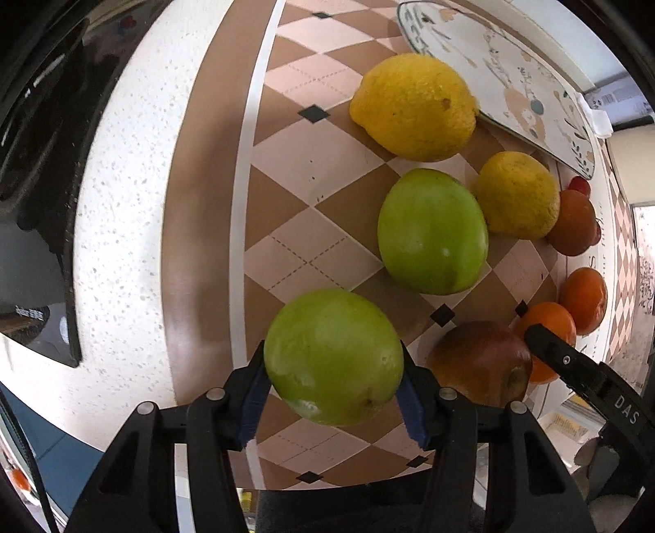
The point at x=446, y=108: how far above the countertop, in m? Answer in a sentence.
Its height is 0.057 metres.
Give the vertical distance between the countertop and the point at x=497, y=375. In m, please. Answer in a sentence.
It's 0.042 metres up.
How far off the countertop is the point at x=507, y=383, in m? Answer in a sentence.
It's 0.046 metres up.
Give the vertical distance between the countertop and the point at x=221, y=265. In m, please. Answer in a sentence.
Its height is 0.000 metres.
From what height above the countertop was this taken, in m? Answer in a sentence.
It's 0.133 metres up.
